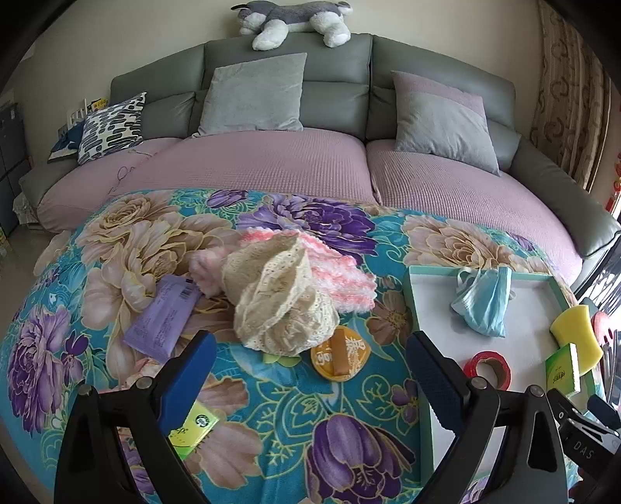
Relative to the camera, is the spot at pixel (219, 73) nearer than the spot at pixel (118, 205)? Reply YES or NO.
NO.

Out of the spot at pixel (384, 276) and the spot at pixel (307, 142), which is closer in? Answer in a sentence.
In the comparison between the spot at pixel (384, 276) and the spot at pixel (307, 142), the closer to the camera is the spot at pixel (384, 276).

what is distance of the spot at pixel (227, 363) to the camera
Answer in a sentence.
The distance between the lens and the spot at pixel (227, 363) is 19.8 cm.

